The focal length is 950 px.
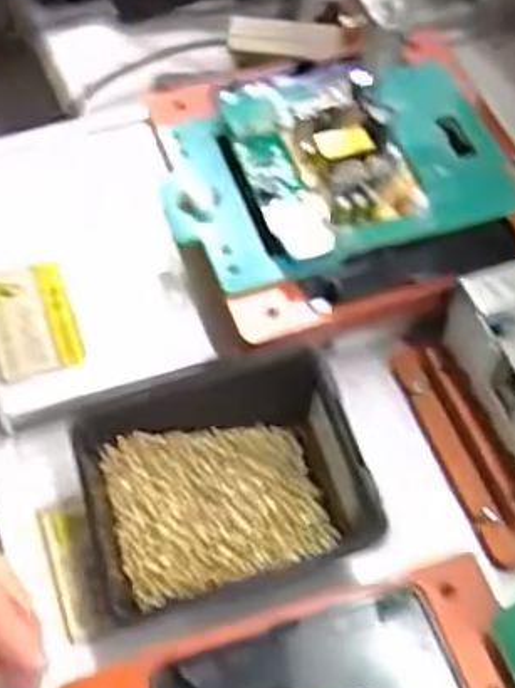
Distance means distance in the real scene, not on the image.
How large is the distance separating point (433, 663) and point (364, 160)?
0.28m

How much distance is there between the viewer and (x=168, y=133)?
592 mm

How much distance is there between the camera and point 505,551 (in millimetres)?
497

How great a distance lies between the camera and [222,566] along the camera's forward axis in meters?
0.47

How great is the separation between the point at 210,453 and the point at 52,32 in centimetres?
62.8

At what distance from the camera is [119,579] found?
1.528ft

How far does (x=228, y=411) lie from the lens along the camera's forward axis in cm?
51.5

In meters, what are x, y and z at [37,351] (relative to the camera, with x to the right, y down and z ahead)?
(-0.129, 0.005, 0.551)

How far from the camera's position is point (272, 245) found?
0.53 m

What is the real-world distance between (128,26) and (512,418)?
2.219ft

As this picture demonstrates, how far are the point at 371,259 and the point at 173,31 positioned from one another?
1.717ft

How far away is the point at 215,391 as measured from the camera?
1.635 ft

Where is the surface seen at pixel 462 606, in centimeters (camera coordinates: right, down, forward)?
(9.1, 11.8, 41.7)

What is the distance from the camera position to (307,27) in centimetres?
86.6

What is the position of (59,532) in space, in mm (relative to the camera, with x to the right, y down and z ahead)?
(-108, 103, 503)

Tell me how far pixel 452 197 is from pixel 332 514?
0.651 feet

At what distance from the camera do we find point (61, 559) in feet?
1.63

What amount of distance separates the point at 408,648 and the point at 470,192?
0.27 metres
